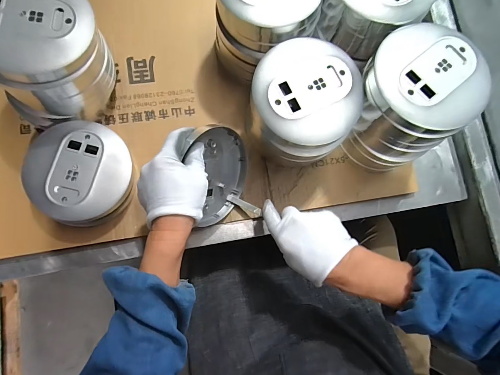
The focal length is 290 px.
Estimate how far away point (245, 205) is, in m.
0.420
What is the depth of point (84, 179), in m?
0.369
